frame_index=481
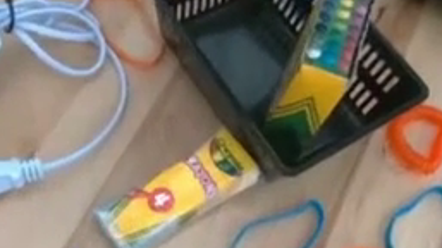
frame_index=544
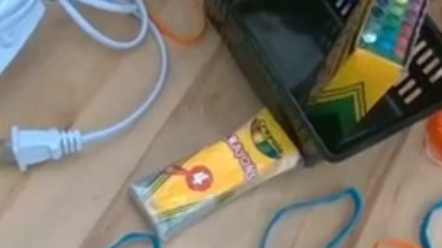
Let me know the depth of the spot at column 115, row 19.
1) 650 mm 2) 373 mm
2) 373 mm
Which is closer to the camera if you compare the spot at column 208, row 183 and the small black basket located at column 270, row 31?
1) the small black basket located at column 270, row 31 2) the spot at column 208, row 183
2) the spot at column 208, row 183
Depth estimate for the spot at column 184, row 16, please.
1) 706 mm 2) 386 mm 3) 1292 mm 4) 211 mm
2) 386 mm
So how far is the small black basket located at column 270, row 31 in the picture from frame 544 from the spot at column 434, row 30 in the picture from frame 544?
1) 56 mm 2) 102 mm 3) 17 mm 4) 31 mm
2) 102 mm
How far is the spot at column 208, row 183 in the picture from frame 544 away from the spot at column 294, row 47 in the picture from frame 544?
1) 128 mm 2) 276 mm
1) 128 mm
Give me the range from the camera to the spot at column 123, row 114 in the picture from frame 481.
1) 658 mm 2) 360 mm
2) 360 mm
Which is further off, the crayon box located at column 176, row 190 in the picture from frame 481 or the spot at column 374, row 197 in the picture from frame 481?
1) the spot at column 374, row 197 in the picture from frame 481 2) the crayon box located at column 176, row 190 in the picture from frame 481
1) the spot at column 374, row 197 in the picture from frame 481
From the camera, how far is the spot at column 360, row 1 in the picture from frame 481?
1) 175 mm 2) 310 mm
2) 310 mm
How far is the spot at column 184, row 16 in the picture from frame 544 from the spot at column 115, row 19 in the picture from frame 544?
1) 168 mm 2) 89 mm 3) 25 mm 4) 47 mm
4) 47 mm
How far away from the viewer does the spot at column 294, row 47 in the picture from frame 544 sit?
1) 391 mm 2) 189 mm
1) 391 mm
